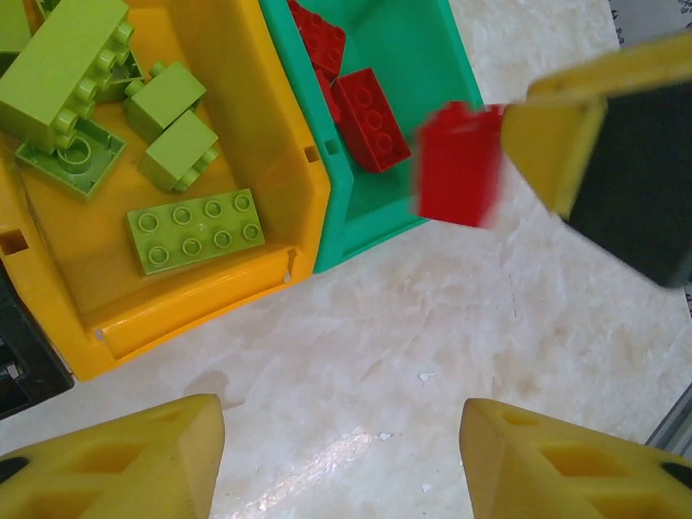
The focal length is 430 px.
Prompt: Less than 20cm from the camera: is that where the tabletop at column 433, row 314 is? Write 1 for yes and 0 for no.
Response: 0

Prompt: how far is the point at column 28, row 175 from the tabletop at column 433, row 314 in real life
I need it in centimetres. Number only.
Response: 26.0

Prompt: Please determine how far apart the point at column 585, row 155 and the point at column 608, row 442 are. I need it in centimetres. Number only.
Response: 7.5

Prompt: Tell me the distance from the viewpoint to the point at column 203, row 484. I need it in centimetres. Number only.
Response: 8.3

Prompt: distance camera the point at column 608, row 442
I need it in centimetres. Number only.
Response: 7.0

